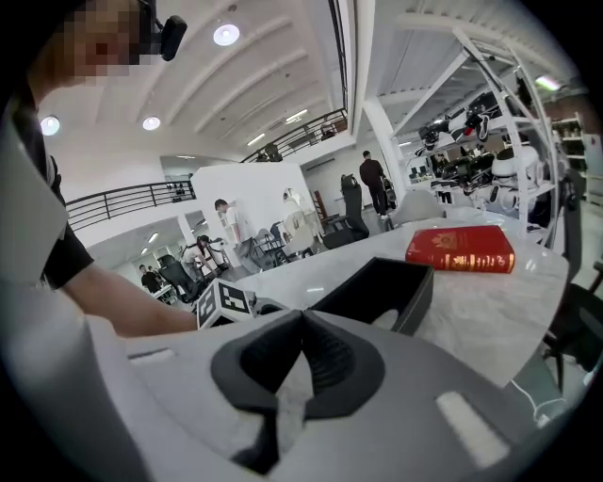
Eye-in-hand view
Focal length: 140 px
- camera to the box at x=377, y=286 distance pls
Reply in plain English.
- The camera sees the box at x=377, y=286 at a depth of 0.30 m.
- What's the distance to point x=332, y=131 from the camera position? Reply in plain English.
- Relative to the camera, point x=332, y=131 sits at a depth of 4.24 m.
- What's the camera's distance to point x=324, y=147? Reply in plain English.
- The picture puts point x=324, y=147 at a depth of 4.16 m.
